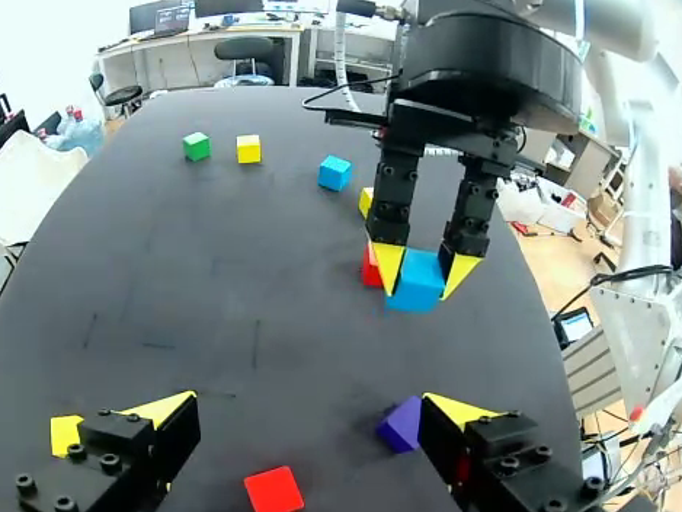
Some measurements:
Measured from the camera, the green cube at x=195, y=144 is 378mm away.
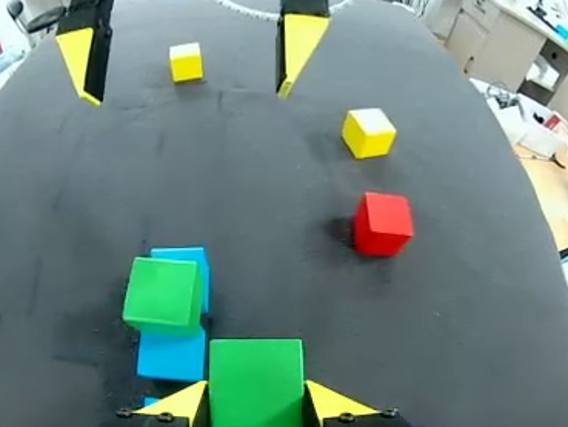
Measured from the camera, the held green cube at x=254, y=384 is 94mm away.
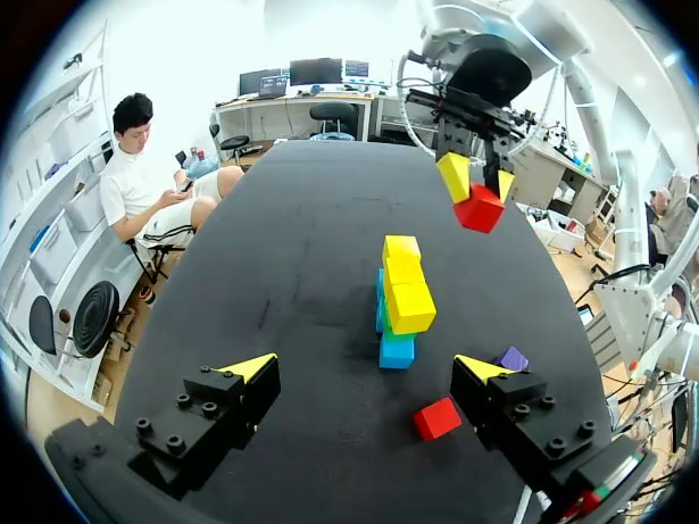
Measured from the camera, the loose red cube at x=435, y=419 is 163mm away.
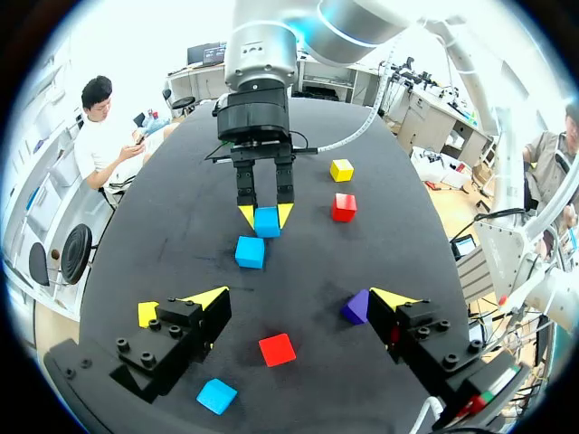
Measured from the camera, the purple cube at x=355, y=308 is 186mm away.
